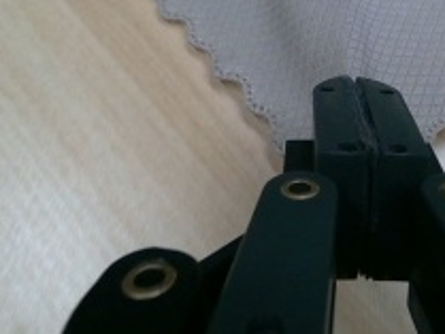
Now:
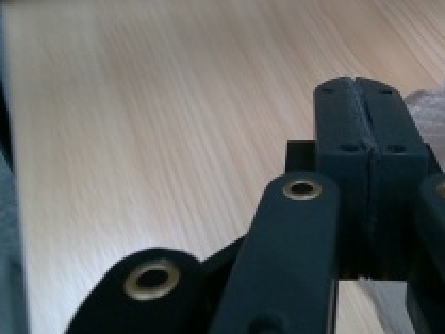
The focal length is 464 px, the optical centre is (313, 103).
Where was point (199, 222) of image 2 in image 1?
out of view
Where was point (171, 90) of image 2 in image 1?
out of view
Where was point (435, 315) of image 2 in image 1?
on the gripper
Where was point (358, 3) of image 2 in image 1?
out of view
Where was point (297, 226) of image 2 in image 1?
on the gripper
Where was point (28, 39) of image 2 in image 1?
out of view
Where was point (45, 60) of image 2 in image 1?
out of view
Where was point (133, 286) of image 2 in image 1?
on the gripper
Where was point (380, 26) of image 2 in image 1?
out of view
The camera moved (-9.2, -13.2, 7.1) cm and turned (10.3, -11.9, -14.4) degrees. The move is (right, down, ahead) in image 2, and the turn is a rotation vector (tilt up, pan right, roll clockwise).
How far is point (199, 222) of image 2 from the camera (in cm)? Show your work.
Same point in image 1: out of view, so can't triangulate
Depth ≈ 14.3 cm
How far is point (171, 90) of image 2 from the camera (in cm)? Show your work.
Same point in image 1: out of view, so can't triangulate
Depth ≈ 17.4 cm
